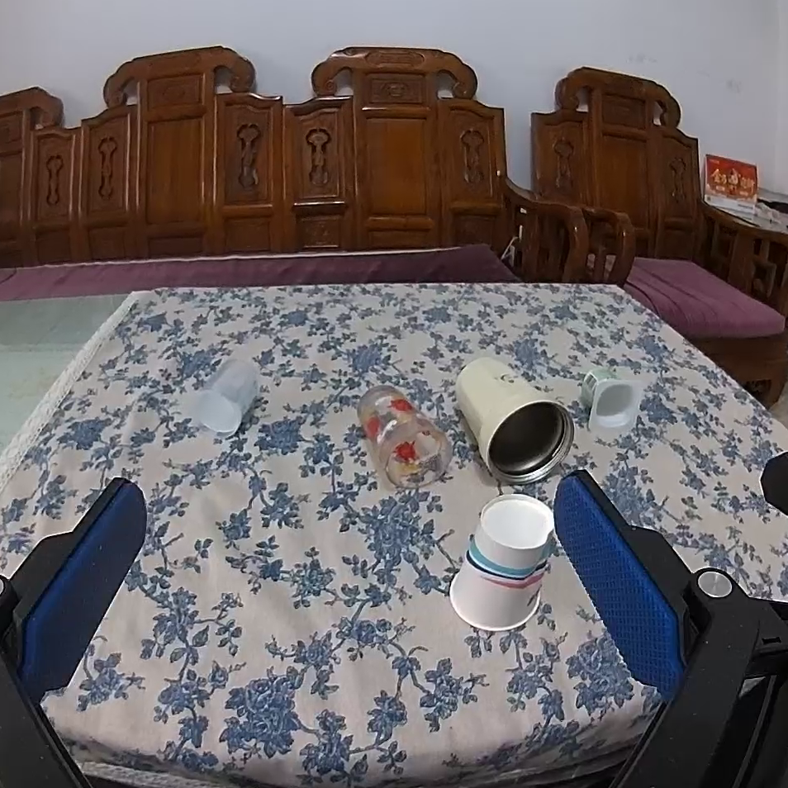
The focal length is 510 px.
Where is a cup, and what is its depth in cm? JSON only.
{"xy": [230, 391], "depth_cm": 53.2}
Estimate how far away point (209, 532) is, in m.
0.403
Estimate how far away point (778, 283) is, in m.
1.137
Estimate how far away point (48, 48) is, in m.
1.370
